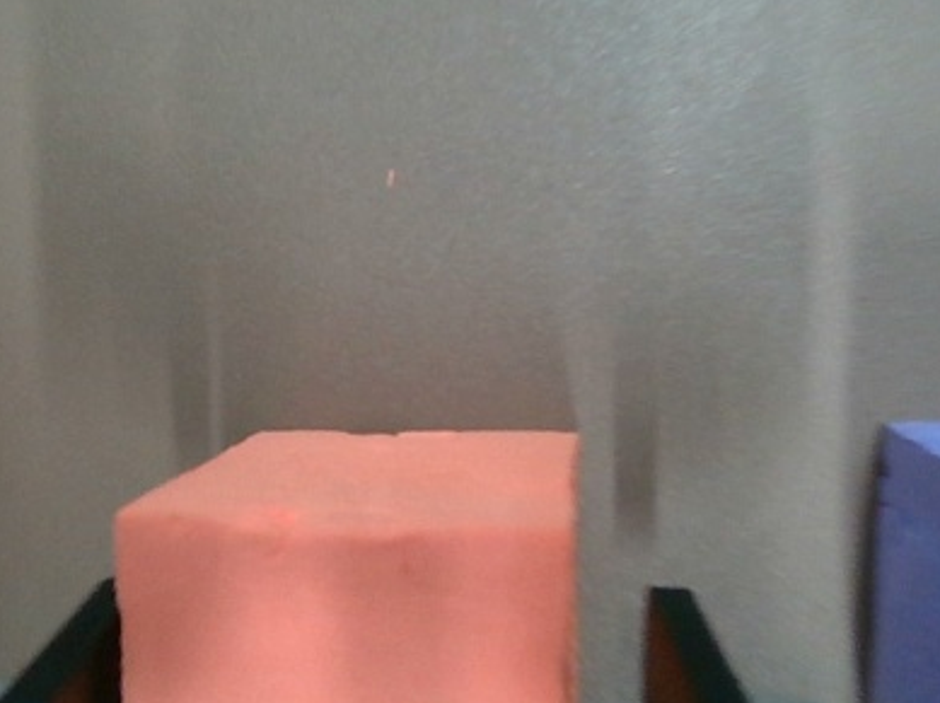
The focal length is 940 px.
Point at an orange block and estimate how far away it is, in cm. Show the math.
Location: (344, 600)
Edge pixels: (124, 648), (573, 648)
Span in pixels = 573 - 124 = 449 px
True span: about 6.2 cm
Distance = focal length * true span / span in pixels = 940 * 6.2 / 449 = 13.0 cm
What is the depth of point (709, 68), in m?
0.172
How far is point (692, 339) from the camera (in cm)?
17.4
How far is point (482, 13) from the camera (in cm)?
17.7
